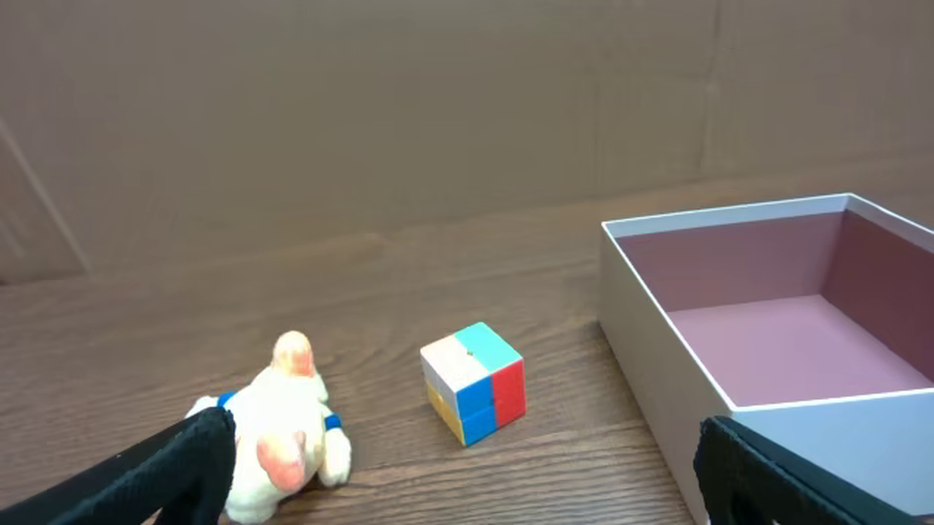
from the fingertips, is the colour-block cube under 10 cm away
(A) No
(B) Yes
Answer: A
